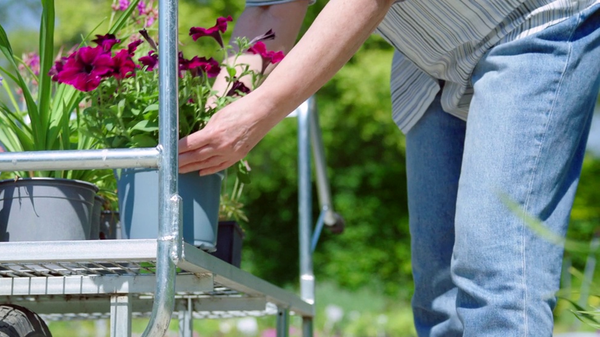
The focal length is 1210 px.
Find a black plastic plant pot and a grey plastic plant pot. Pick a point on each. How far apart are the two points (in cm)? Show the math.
Black plastic plant pot: at (45, 209), depth ~ 189.8 cm
Grey plastic plant pot: at (148, 206), depth ~ 187.0 cm
Difference across the image ~ 16.5 cm
Depth difference = 189.8 - 187.0 = 2.8 cm
Straight-line distance = sqrt(difference across the image**2 + depth difference**2) = sqrt(16.5**2 + 2.8**2) = 16.7 cm
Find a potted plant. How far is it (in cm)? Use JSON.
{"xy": [138, 114], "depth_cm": 191.6}
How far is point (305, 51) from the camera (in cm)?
179.5
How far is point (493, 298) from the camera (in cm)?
176.1
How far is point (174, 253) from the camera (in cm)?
165.4
